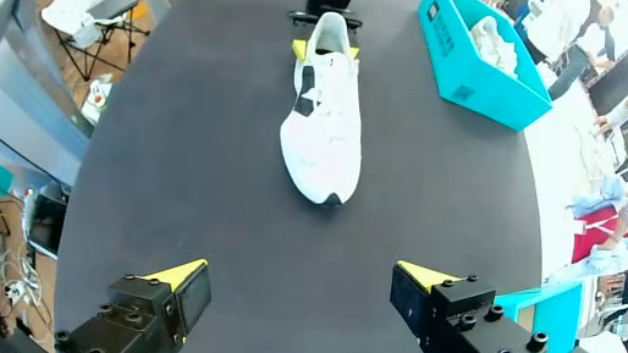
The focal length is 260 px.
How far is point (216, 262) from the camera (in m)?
0.310
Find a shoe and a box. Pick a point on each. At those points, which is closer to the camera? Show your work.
Shoe: pixel (321, 131), depth: about 32.2 cm
Box: pixel (473, 84), depth: about 42.0 cm
Depths: 32.2 < 42.0
Closer: shoe
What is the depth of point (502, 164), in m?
0.455
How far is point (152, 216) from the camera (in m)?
0.314
